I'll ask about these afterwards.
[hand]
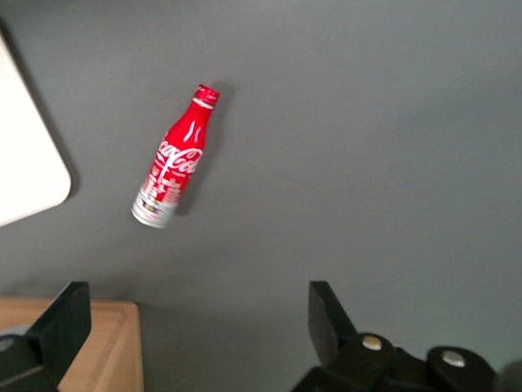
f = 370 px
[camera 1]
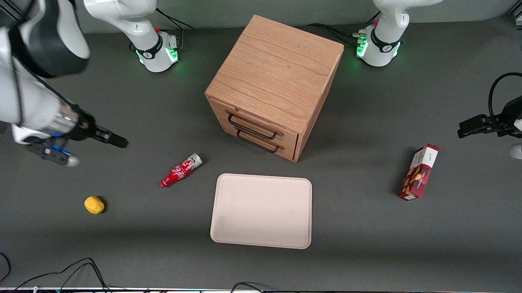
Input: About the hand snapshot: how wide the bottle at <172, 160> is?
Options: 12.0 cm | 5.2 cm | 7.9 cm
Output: 5.2 cm
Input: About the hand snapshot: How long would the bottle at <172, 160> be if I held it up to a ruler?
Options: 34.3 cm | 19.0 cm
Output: 19.0 cm
